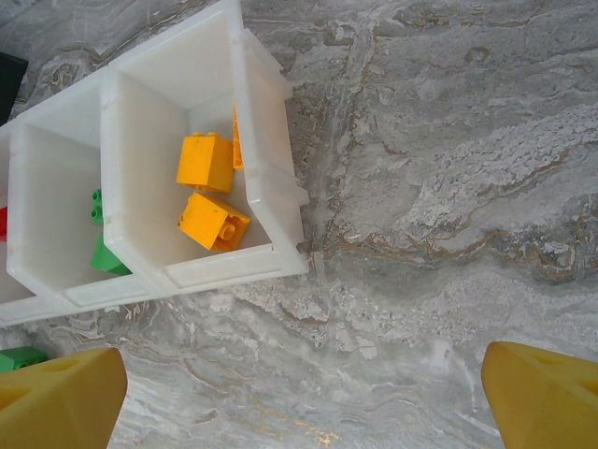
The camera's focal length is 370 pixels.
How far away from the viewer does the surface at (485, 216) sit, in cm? 22.4
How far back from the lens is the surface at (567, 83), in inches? 8.4
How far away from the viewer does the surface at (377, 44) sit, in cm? 27.0
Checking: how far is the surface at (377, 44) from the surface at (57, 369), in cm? 27.7
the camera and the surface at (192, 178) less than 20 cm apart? No
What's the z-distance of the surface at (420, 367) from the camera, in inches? 9.0
